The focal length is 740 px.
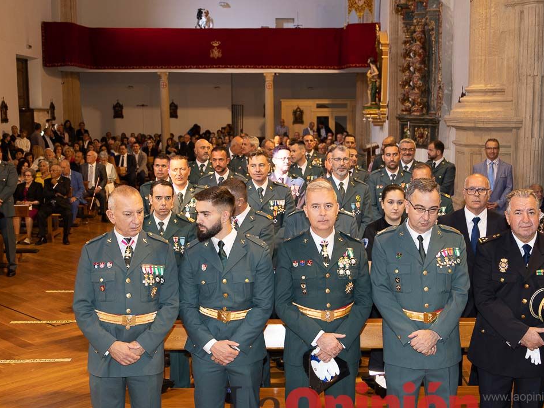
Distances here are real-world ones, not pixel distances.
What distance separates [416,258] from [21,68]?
56.1 ft

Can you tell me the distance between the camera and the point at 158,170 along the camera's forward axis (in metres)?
6.37

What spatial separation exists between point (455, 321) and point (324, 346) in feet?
2.22

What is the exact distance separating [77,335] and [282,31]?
50.0 feet

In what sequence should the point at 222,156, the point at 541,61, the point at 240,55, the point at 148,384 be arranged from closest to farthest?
the point at 148,384, the point at 222,156, the point at 541,61, the point at 240,55

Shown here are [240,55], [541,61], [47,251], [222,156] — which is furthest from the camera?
[240,55]

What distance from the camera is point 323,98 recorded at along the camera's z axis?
25474mm

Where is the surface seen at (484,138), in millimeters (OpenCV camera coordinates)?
(2518, -772, 8672)

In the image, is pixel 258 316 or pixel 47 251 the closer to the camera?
pixel 258 316

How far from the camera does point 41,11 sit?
1995 cm

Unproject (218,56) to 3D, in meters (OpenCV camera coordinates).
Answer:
(-1.51, -4.17, 20.82)

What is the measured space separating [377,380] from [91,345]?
1.82 m

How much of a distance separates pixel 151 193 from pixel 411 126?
27.6 ft

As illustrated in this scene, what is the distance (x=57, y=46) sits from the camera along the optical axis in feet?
65.5

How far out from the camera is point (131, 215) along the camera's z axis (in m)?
3.79

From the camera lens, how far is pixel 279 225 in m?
6.60

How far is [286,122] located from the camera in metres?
25.6

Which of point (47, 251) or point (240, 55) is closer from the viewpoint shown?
point (47, 251)

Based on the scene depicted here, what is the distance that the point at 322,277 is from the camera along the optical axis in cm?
388

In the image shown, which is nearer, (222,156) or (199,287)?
(199,287)

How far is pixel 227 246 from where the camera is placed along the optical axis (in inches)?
154

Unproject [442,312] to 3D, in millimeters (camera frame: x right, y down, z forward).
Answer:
(870, 552, 3729)

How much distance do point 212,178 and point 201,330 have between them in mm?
3520
